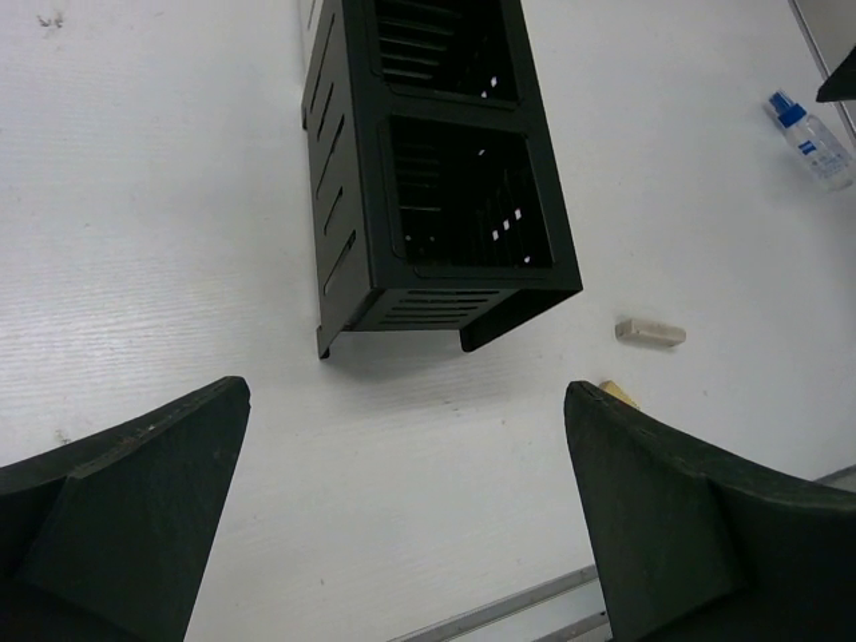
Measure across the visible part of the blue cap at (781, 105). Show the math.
Physical size ≈ 3.8 cm
Opposite edges: (771, 96), (796, 120)
Apparent size = √((796 - 771)² + (120 - 96)²) = 35 px
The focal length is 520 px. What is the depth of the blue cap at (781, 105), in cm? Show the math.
Depth = focal length · physical size / apparent size = 520 · 3.8 / 35 = 56.5 cm
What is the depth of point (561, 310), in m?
0.401
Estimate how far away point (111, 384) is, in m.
0.284
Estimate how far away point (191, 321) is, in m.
0.308
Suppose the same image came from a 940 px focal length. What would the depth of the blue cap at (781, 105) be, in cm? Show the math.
Depth = focal length · physical size / apparent size = 940 · 3.8 / 35 = 102.1 cm
